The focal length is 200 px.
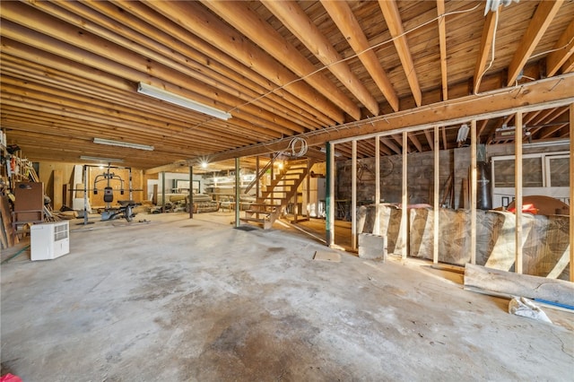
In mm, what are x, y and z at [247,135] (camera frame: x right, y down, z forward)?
(-1036, -1432, 5152)

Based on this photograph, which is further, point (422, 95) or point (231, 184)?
point (231, 184)

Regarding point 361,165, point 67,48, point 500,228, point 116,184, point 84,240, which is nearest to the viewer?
point 67,48

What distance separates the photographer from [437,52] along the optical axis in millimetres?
2219

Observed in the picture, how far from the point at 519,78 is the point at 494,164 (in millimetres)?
4327

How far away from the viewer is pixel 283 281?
2.64 meters

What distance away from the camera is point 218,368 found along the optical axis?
133 cm

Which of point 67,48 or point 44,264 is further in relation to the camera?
point 44,264

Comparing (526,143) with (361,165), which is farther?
(361,165)

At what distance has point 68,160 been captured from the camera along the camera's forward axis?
900 centimetres

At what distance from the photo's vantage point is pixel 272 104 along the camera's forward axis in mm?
3283

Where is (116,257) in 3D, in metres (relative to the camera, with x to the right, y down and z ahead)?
(-3.05, 1.19, 3.54)

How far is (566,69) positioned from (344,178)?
21.4ft

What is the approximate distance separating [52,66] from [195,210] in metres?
8.48

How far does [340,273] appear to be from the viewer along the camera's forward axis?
2.91 metres

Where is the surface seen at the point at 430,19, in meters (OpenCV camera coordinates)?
(1.28, -1.52, 1.76)

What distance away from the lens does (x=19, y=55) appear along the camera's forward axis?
2014 mm

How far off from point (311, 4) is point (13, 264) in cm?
555

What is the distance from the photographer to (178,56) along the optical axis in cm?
214

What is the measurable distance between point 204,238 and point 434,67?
17.8 feet

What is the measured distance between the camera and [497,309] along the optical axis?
6.72ft

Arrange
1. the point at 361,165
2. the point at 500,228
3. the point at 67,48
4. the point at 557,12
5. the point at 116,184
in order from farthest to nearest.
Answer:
the point at 116,184
the point at 361,165
the point at 500,228
the point at 67,48
the point at 557,12

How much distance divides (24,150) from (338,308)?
412 inches
